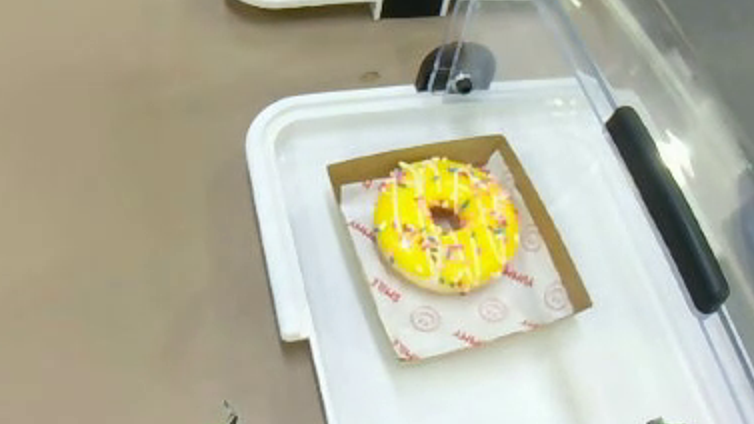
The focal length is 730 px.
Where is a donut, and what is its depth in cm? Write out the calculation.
Position in the image: (447, 223)
Edge pixels: (375, 226), (517, 226)
Size in pixels = 517 - 375 = 142 px
Actual size ≈ 9.1 cm
Depth = focal length * actual size / size in pixels = 730 * 9.1 / 142 = 46.8 cm
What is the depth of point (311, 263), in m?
0.442
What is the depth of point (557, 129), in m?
0.544
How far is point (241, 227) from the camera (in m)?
0.462
